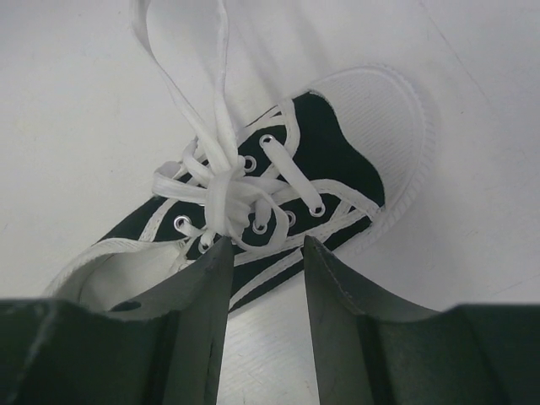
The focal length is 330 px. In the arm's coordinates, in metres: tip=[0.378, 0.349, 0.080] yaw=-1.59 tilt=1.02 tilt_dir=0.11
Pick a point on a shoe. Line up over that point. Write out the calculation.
Shoe: pixel (331, 164)
Where the gripper would land: (274, 245)
Error right in the image: about 0.028 m
Error up in the image: about 0.041 m
Image right, in the arm's axes = (cos(yaw), sin(yaw)) = (cos(-1.59), sin(-1.59)) = (-0.019, -1.000)
Image up, in the arm's axes = (-sin(yaw), cos(yaw)) = (1.000, -0.019)
Move = error right * image right + error up * image up = 0.028 * (-0.019, -1.000) + 0.041 * (1.000, -0.019) = (0.040, -0.029) m
Goal = tip + move = (0.378, 0.349) + (0.040, -0.029) = (0.418, 0.320) m
Length of the move = sqrt(0.040^2 + (-0.029)^2) = 0.049 m
Lined up already (within 0.02 m)? 0.049 >= 0.02, so no
